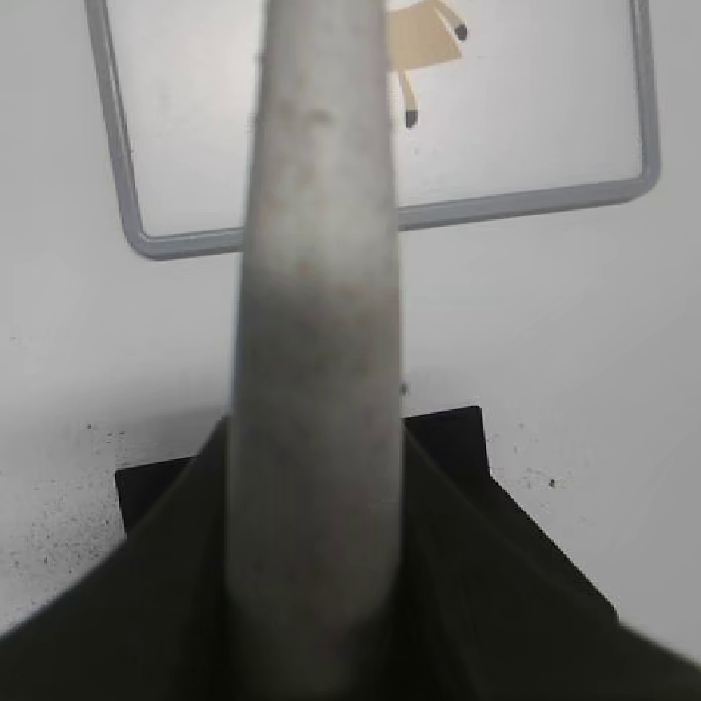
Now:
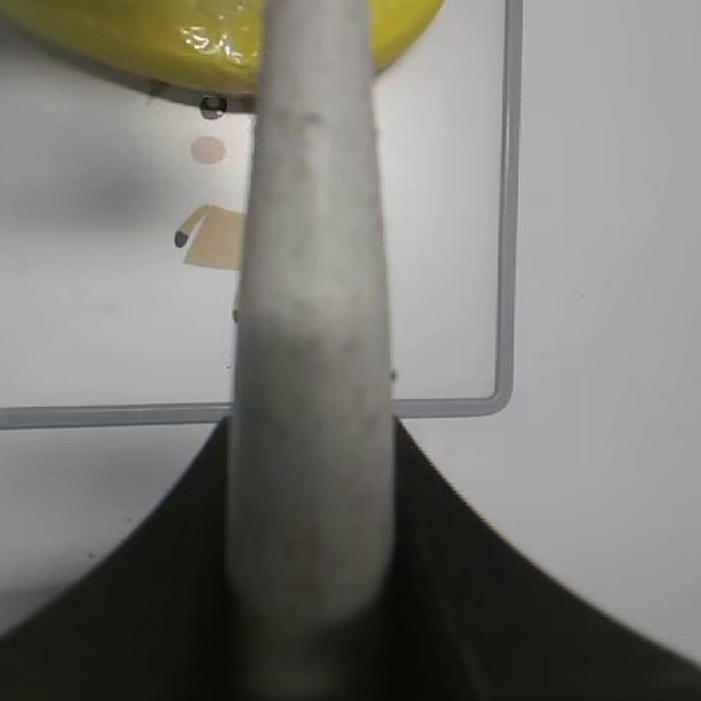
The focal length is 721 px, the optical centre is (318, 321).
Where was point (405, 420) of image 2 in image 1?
[550, 213]
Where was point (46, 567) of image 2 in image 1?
[224, 385]
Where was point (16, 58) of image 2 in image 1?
out of view
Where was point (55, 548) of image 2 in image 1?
[229, 367]
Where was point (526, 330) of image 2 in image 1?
[669, 104]
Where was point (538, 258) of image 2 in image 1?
[676, 24]
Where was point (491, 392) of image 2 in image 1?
[638, 172]
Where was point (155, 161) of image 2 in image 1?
out of view
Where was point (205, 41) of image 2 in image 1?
out of view
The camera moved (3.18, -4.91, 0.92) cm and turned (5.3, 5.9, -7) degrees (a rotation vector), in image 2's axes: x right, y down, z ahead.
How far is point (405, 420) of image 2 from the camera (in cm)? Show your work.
Match in image 1: (550, 213)
Lens distortion: small
Without the rotation = (550, 213) rotated by (-5.3, -5.9, 7) degrees = (476, 306)
Disparity in y = 306 − 420 = -114 px
Pixels from centre = 306 − 321 = -15 px
Depth = (focal length × move down − pixels from centre × move ahead) ÷ disparity = (721 × (-4.91) − (-15) × 0.92) ÷ (-114) = (-3540.11 − (-13.8)) ÷ (-114) = -3526.31 ÷ (-114) = 30.9 cm
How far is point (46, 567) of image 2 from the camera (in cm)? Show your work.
Match in image 1: (224, 385)
Lens distortion: small
Without the rotation = (224, 385) rotated by (-5.3, -5.9, 7) degrees = (134, 438)
Disparity in y = 438 − 567 = -129 px
Pixels from centre = 438 − 321 = 117 px
Depth = (focal length × move down − pixels from centre × move ahead) ÷ disparity = (721 × (-4.91) − 117 × 0.92) ÷ (-129) = (-3540.11 − 107.64) ÷ (-129) = -3647.75 ÷ (-129) = 28.3 cm
